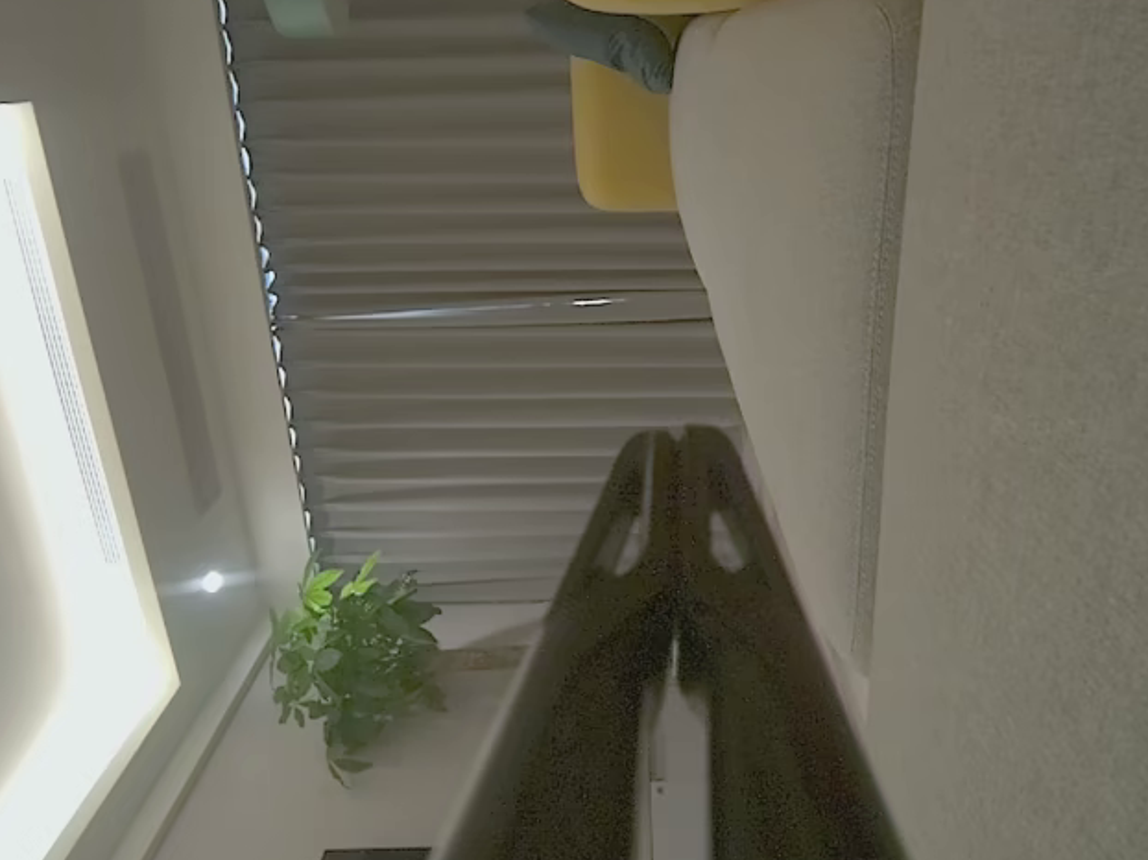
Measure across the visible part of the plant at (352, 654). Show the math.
Real span ≈ 66.1 cm
Endpoints: (281, 710), (420, 602)
Span in pixels = √((420 - 281)² + (710 - 602)²) = 176 px
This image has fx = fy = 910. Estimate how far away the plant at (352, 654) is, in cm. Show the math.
Distance from the camera = focal length · real span / span in pixels = 910 · 66.1 / 176 = 341.8 cm
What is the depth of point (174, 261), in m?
3.575
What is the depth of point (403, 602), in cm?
358.6
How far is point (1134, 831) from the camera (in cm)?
21.2
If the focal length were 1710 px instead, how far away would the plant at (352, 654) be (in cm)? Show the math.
Distance from the camera = focal length · real span / span in pixels = 1710 · 66.1 / 176 = 642.2 cm
